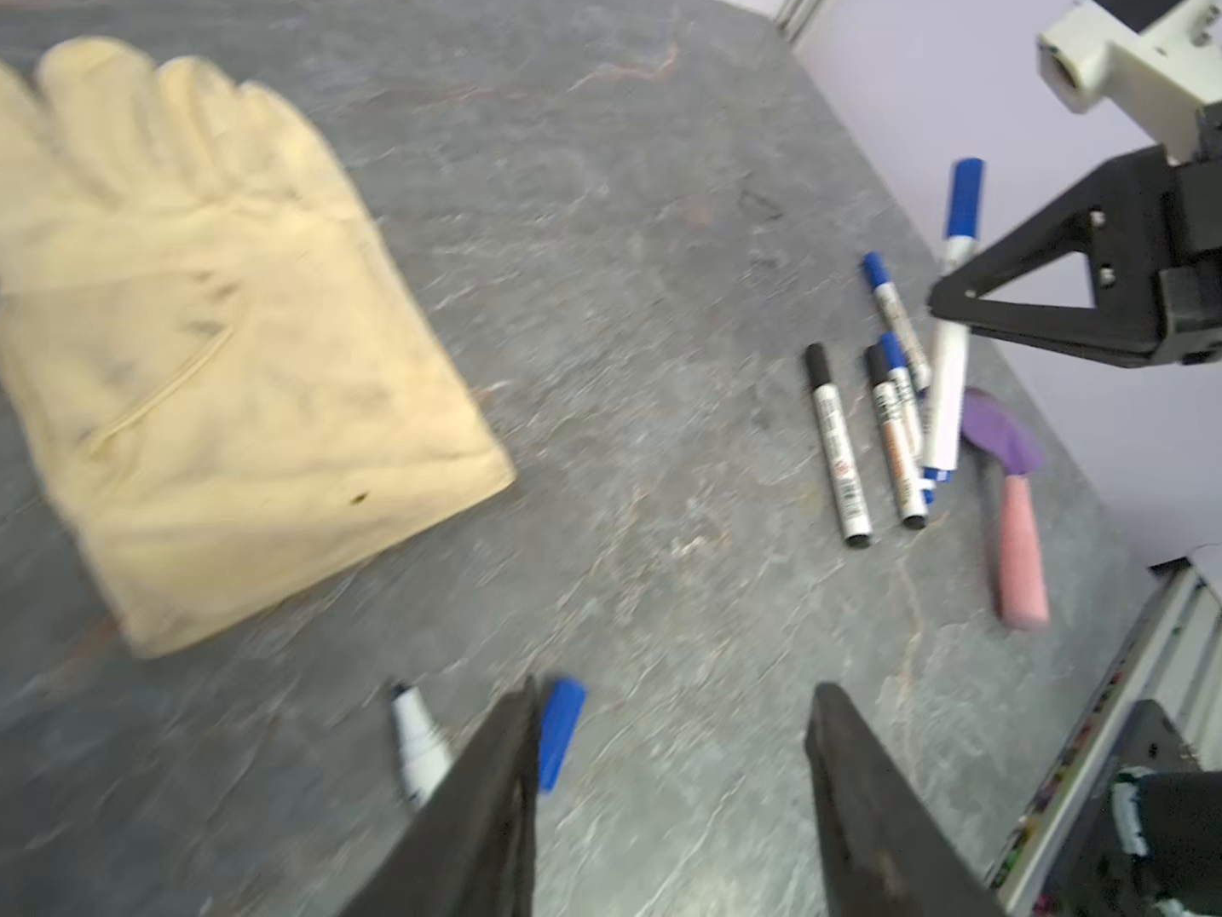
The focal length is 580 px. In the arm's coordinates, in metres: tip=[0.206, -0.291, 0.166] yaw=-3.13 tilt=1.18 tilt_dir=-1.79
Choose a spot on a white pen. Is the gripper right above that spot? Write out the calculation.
White pen: pixel (425, 755)
Going straight down, the gripper lands at: (448, 804)
Error right in the image ≈ -0.013 m
Error up in the image ≈ 0.012 m
Image right, in the arm's axes = (cos(yaw), sin(yaw)) = (cos(-3.13), sin(-3.13)) = (-1.000, -0.012)
Image up, in the arm's axes = (-sin(yaw), cos(yaw)) = (0.012, -1.000)
Move = error right * image right + error up * image up = -0.013 * (-1.000, -0.012) + 0.012 * (0.012, -1.000) = (0.013, -0.012) m
Goal = tip + move = (0.206, -0.291) + (0.013, -0.012) = (0.219, -0.303) m
Length of the move = sqrt(0.013^2 + (-0.012)^2) = 0.018 m
Lined up (within 0.02 m)? 0.018 < 0.02, so yes
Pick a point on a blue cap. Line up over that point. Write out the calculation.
Blue cap: pixel (959, 208)
Going straight down, the gripper lands at: (448, 804)
Error right in the image ≈ 0.143 m
Error up in the image ≈ 0.202 m
Image right, in the arm's axes = (cos(yaw), sin(yaw)) = (cos(-3.13), sin(-3.13)) = (-1.000, -0.012)
Image up, in the arm's axes = (-sin(yaw), cos(yaw)) = (0.012, -1.000)
Move = error right * image right + error up * image up = 0.143 * (-1.000, -0.012) + 0.202 * (0.012, -1.000) = (-0.141, -0.204) m
Goal = tip + move = (0.206, -0.291) + (-0.141, -0.204) = (0.065, -0.495) m
Length of the move = sqrt((-0.141)^2 + (-0.204)^2) = 0.248 m
Lined up already (within 0.02 m)? 0.248 >= 0.02, so no
